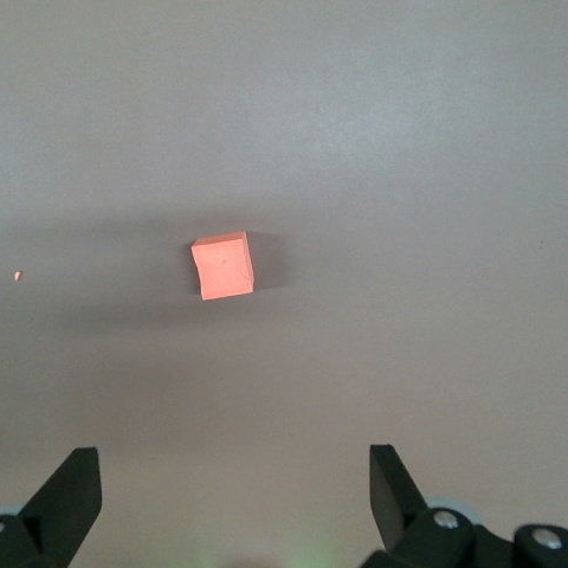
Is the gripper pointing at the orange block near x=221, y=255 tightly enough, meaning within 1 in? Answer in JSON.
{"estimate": false}

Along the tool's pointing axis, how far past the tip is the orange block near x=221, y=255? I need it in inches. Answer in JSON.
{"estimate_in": 13.9}

